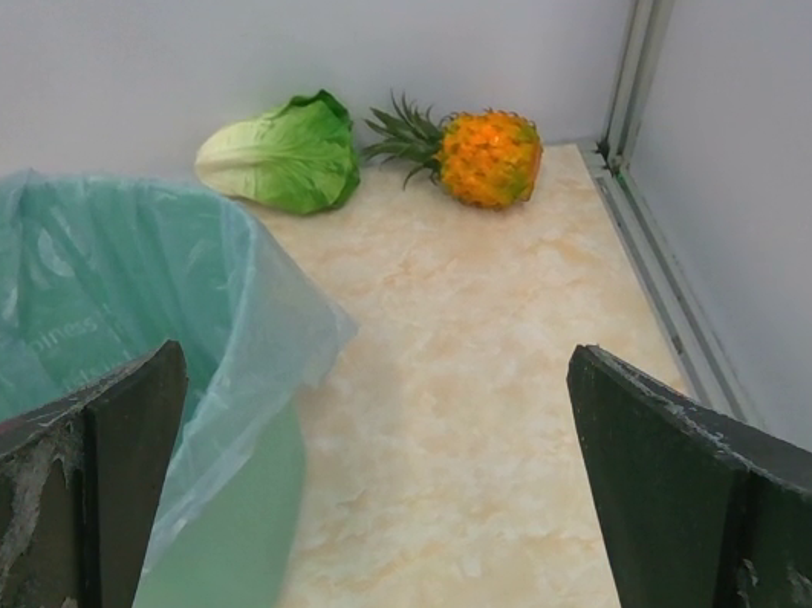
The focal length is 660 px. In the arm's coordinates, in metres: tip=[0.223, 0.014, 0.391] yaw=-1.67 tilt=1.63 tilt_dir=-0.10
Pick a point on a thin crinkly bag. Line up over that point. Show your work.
Thin crinkly bag: pixel (3, 297)
Where the gripper would land: below the image
Error right in the image ≈ -0.241 m
Error up in the image ≈ 0.172 m
Image right, in the arm's axes = (cos(yaw), sin(yaw)) = (cos(-1.67), sin(-1.67)) = (-0.099, -0.995)
Image up, in the arm's axes = (-sin(yaw), cos(yaw)) = (0.995, -0.099)
Move = error right × image right + error up × image up = -0.241 × (-0.099, -0.995) + 0.172 × (0.995, -0.099) = (0.195, 0.223) m
Target = tip + move = (0.223, 0.014) + (0.195, 0.223) = (0.418, 0.237) m
Distance to move = √(0.195² + 0.223²) = 0.296 m
Lined up to begin with (within 0.02 m)? 0.296 ≥ 0.02, so no
